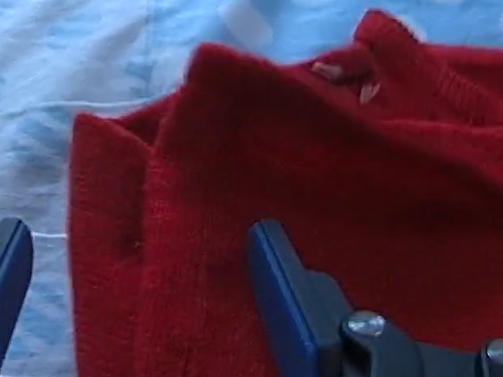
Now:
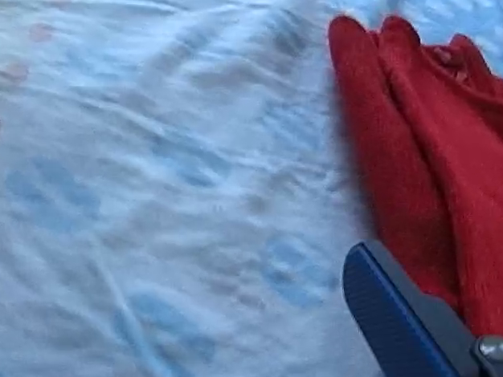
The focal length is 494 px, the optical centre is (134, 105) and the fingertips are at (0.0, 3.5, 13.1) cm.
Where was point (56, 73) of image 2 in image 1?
out of view
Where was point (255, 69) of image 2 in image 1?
out of view
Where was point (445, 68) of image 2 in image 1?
[339, 88]
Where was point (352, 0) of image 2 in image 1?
[177, 33]
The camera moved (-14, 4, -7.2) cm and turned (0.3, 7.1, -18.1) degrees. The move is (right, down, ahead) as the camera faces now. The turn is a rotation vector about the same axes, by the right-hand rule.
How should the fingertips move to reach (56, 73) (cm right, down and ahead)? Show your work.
Match in image 1: out of view, so can't triangulate
Depth by eye ≈ 19.2 cm
Right of the camera = (x - centre x) * depth / focal length = (56 - 134) * 19.2 / 494 = -3.0 cm
Down from the camera = (y - centre y) * depth / focal length = (73 - 105) * 19.2 / 494 = -1.2 cm
From the fingertips = (right, down, depth) - fingertips = (-3.0, -1.2, 19.2) - (0.0, 3.5, 13.1) = (-3.0, -4.7, 6.1) cm
Between the fingers? no
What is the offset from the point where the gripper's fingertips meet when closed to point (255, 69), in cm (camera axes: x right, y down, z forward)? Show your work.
Match in image 1: out of view, so can't triangulate
Depth by eye ≈ 22.8 cm
Right of the camera = (x - centre x) * depth / focal length = (255 - 134) * 22.8 / 494 = 5.6 cm
Down from the camera = (y - centre y) * depth / focal length = (69 - 105) * 22.8 / 494 = -1.7 cm
From the fingertips = (right, down, depth) - fingertips = (5.6, -1.7, 22.8) - (0.0, 3.5, 13.1) = (5.6, -5.2, 9.7) cm
Between the fingers? no
